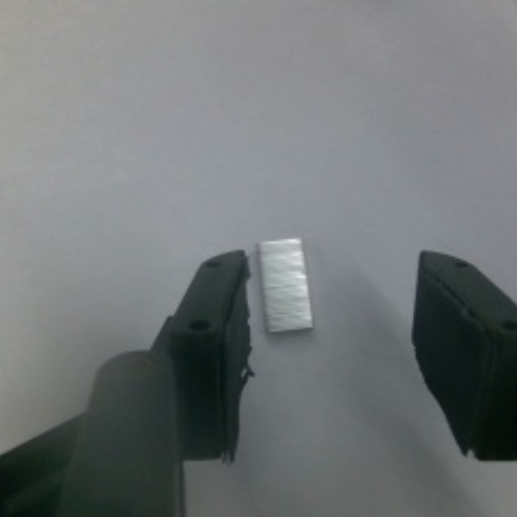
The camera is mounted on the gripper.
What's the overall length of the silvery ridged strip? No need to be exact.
1 in
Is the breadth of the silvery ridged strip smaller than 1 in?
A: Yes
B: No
A
